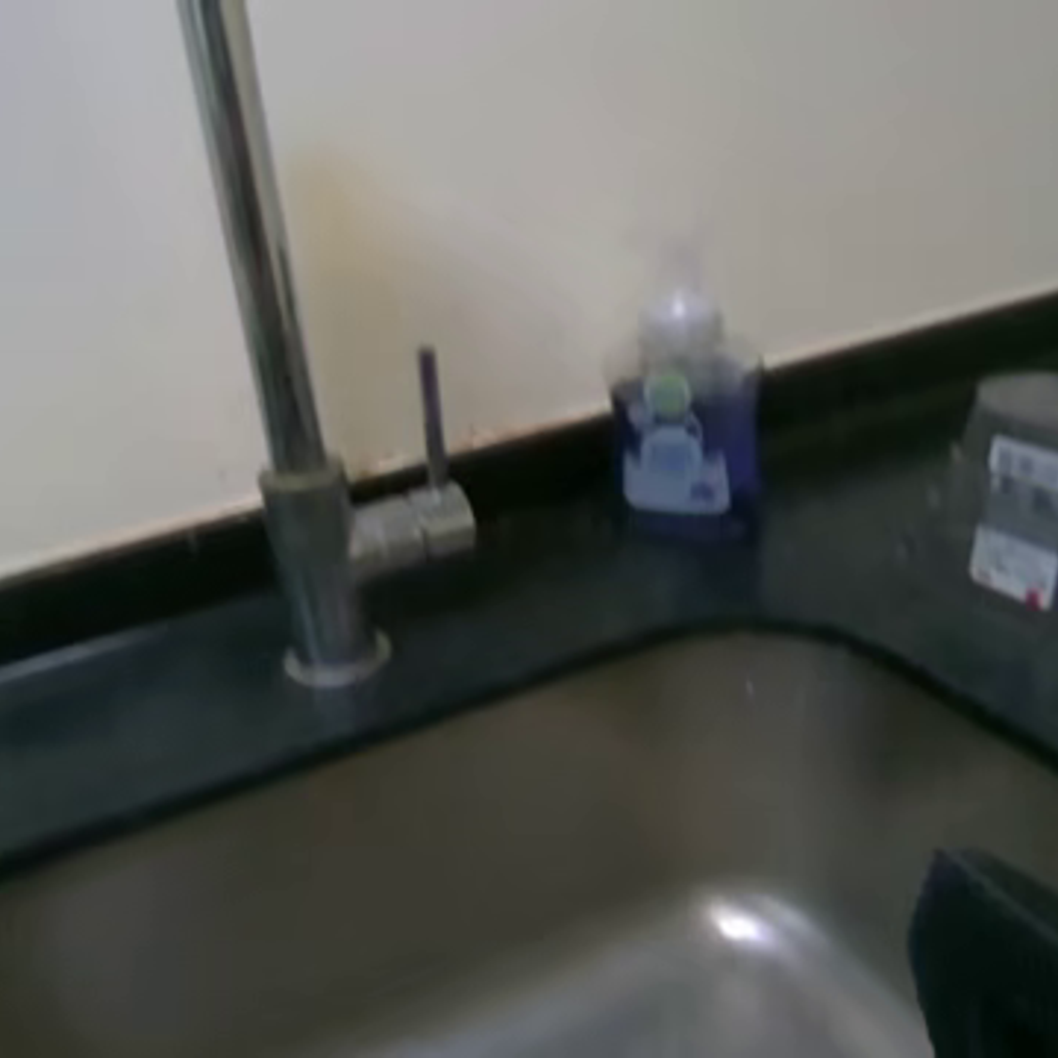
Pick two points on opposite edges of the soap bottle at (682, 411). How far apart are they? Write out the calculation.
True span: about 7.8 cm
Endpoints: (615, 411), (756, 411)
Apparent span = 756 - 615 = 141 px
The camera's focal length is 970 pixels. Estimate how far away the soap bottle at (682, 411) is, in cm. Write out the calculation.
Depth = focal length * true span / apparent span = 970 * 7.8 / 141 = 53.7 cm
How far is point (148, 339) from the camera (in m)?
0.464
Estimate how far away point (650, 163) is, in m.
0.556
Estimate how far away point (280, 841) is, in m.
0.393
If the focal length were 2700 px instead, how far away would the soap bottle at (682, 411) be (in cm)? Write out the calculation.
Depth = focal length * true span / apparent span = 2700 * 7.8 / 141 = 149.4 cm
